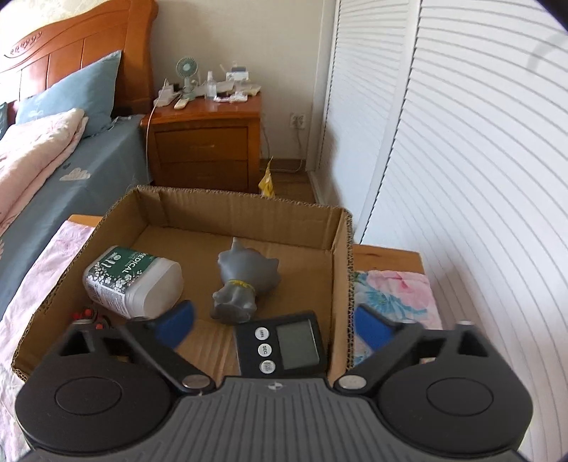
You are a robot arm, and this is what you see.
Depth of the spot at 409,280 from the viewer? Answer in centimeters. 28.6 centimeters
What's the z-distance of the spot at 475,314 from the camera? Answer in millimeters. 292 millimeters
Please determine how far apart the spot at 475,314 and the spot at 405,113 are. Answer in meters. 0.416 meters
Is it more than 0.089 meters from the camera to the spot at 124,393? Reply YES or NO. NO
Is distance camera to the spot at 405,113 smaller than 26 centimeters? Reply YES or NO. NO
